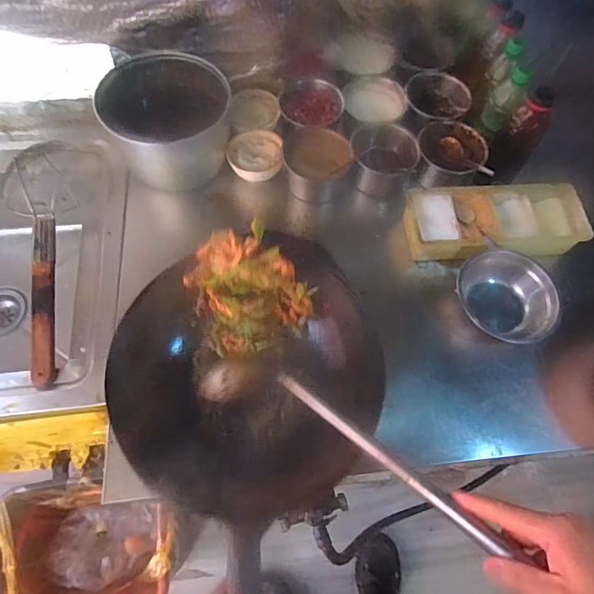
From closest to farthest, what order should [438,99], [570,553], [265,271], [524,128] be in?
1. [570,553]
2. [265,271]
3. [524,128]
4. [438,99]

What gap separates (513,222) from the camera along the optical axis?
80.7cm

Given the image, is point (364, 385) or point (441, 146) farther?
point (441, 146)

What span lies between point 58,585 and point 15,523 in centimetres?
16.3

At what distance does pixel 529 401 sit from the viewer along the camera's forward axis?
676 millimetres

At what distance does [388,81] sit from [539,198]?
0.370 metres

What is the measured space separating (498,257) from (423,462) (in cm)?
34.6

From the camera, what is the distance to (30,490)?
920 millimetres

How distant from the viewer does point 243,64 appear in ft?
2.715

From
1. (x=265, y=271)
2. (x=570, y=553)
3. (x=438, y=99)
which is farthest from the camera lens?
(x=438, y=99)

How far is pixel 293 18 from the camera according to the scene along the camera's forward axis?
781 mm

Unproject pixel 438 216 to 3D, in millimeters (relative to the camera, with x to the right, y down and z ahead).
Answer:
(247, -140, 760)

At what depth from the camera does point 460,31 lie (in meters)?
0.893

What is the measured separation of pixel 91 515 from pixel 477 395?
907mm

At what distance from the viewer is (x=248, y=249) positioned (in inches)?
19.37

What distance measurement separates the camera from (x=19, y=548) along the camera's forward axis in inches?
36.08

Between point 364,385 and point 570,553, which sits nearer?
point 570,553

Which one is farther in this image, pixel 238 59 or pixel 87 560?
pixel 87 560

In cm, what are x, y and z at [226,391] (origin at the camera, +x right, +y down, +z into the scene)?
(-8.3, 11.1, 51.0)

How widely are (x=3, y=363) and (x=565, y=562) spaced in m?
1.065

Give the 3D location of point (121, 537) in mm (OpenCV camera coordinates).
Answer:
(-423, 580, 1046)

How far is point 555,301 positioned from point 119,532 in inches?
42.21

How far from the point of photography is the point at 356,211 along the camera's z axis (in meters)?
0.905
